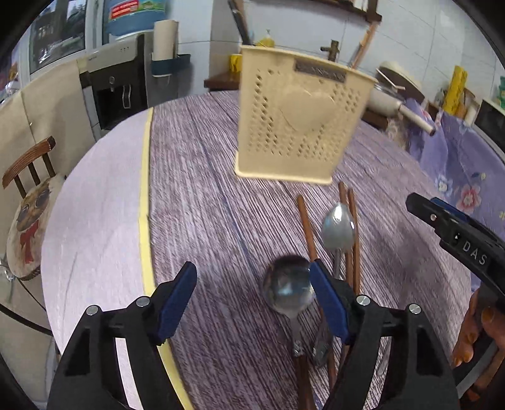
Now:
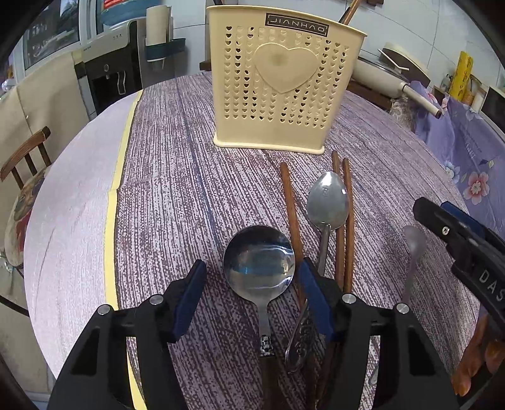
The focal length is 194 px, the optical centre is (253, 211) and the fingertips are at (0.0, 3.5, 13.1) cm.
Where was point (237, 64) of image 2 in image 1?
[264, 105]
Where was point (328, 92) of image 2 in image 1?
[340, 132]
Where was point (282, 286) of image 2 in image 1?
[307, 301]
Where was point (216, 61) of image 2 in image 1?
[246, 100]
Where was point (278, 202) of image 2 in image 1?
[297, 231]
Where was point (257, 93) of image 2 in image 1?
[279, 132]
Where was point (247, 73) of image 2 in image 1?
[272, 114]
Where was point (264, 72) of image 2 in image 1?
[288, 114]
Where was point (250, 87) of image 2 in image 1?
[274, 126]
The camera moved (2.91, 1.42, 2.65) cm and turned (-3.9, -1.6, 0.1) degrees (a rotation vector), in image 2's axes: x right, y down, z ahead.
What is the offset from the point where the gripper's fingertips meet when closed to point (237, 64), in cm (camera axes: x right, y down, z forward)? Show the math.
In image 1: (264, 105)
Lens distortion: too large to triangulate
Estimated depth: about 13.2 cm
Right of the camera: about -1.4 cm
Down from the camera: about -12.8 cm
From the fingertips = (right, down, depth) - fingertips = (-1.4, -12.8, 13.2) - (0.0, 3.5, 13.1) = (-1.4, -16.3, 0.1) cm
Would closing now pinch that exact spot? no
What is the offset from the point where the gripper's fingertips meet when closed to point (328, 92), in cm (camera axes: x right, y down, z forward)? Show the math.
In image 1: (340, 132)
Lens distortion: too large to triangulate
Estimated depth: about 15.0 cm
Right of the camera: about 7.2 cm
Down from the camera: about -11.4 cm
From the fingertips = (right, down, depth) - fingertips = (7.2, -11.4, 15.0) - (0.0, 3.5, 13.1) = (7.2, -14.9, 1.9) cm
Would closing now pinch that exact spot? no
